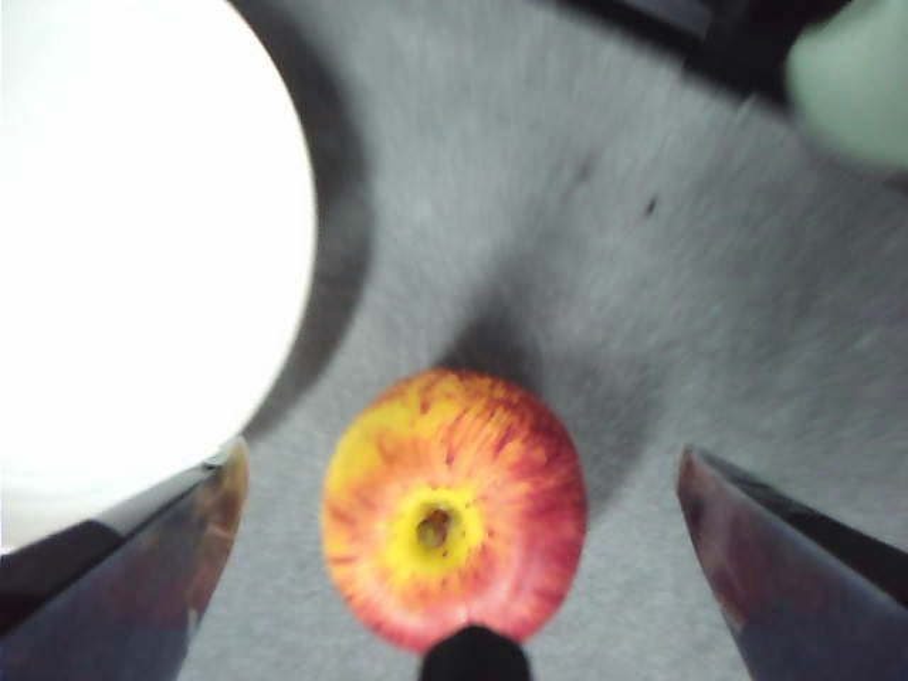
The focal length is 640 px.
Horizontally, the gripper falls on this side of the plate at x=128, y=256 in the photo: right
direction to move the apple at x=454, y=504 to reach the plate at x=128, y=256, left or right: left
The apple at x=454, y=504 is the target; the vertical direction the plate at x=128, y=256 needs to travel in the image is down.
